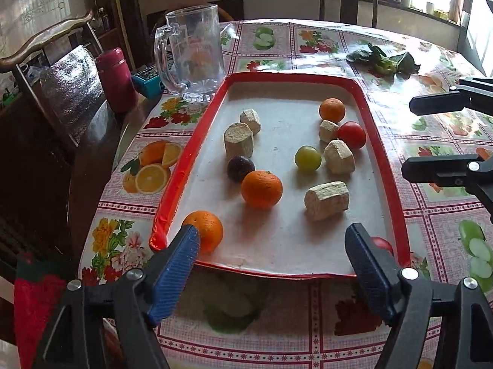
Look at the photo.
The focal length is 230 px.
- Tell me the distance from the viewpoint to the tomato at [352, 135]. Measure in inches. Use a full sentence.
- Looking through the camera, the tomato at [352, 135] is about 9.9in away.
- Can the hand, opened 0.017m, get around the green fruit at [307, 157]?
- No
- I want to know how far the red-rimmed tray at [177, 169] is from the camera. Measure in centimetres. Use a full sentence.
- The red-rimmed tray at [177, 169] sits 21.1cm from the camera.
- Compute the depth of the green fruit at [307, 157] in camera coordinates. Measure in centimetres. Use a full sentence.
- From where the picture was taken, the green fruit at [307, 157] is about 23.0cm away.
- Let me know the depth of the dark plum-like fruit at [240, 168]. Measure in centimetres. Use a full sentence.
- The dark plum-like fruit at [240, 168] is at a depth of 22.1cm.
